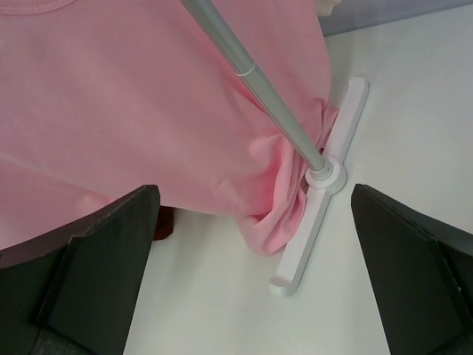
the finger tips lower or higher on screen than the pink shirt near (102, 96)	lower
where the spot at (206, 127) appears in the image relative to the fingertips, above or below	above
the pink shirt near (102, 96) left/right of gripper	left
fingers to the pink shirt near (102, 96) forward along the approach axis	6.4 inches
